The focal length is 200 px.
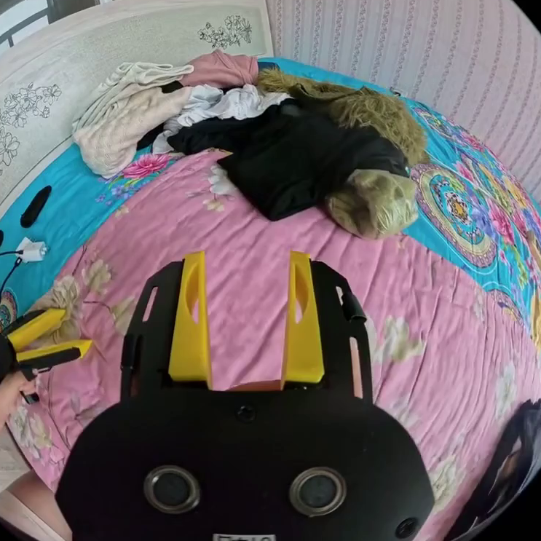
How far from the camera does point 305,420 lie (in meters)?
0.046

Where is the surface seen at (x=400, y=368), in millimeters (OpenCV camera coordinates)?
(186, 140, 242)

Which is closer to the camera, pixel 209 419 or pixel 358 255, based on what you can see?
pixel 209 419

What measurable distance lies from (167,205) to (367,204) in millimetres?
338

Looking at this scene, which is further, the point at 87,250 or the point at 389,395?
the point at 87,250

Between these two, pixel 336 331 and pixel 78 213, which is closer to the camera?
pixel 336 331

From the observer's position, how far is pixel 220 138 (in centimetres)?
41.0

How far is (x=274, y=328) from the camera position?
0.843 ft

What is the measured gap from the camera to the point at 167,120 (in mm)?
388

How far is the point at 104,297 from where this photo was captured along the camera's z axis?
247mm

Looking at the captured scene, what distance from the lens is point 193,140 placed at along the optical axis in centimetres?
37.9

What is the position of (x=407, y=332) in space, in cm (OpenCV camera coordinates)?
(20.6, 9.5, 26.5)

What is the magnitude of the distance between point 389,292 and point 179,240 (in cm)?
33.9

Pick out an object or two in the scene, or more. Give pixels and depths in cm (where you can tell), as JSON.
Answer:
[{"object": "olive fuzzy garment", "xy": [370, 187], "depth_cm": 26.6}, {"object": "black garment", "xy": [293, 161], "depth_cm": 33.3}, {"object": "white short sleeve", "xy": [220, 103], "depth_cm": 38.9}, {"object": "headboard", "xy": [79, 92]}, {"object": "quilt", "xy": [406, 304], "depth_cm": 28.3}]

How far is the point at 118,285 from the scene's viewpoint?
0.258 meters

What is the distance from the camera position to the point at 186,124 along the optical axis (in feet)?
1.228

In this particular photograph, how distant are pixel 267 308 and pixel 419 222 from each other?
1.152 ft

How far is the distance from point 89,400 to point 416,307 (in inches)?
19.94
